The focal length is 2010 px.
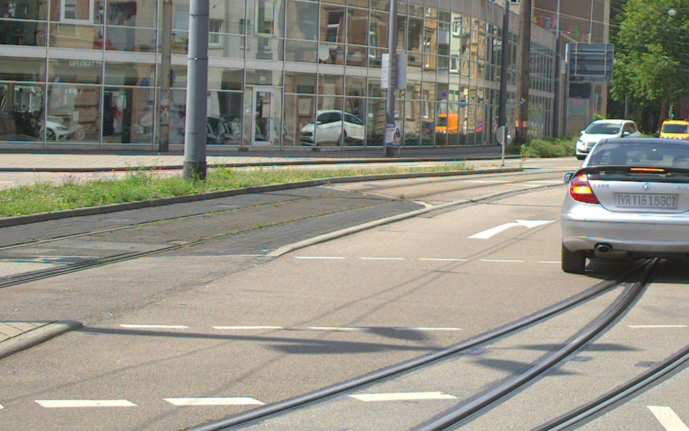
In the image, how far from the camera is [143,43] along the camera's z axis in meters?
68.0

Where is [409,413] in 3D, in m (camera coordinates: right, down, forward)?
(0.33, 0.99, 10.22)

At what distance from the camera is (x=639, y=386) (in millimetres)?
11749

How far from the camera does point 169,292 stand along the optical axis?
52.2 feet

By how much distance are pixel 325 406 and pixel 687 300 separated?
23.1ft

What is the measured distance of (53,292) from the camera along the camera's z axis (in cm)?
1551

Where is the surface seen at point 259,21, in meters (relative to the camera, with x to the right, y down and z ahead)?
(-3.22, -7.32, 76.25)

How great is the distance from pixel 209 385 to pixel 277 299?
4545 millimetres

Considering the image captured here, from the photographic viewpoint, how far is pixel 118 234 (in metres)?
22.3

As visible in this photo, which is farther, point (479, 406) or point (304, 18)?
point (304, 18)

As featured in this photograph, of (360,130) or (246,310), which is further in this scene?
(360,130)

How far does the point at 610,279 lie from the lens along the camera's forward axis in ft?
61.9

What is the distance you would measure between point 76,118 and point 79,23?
11.7ft

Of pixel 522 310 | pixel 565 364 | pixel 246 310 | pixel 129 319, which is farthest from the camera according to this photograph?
pixel 522 310

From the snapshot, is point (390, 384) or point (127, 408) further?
point (390, 384)

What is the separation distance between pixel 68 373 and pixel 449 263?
885cm

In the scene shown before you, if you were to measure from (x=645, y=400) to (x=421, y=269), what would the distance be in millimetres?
7965

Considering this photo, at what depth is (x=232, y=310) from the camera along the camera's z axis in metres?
14.7

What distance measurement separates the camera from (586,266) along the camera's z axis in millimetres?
19759

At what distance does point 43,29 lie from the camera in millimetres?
71391

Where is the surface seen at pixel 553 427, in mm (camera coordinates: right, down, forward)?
(1030, 1041, 9938)

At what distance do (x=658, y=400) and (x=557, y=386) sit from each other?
0.64 metres

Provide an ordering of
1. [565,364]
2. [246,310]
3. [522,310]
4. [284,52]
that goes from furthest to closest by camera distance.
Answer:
1. [284,52]
2. [522,310]
3. [246,310]
4. [565,364]
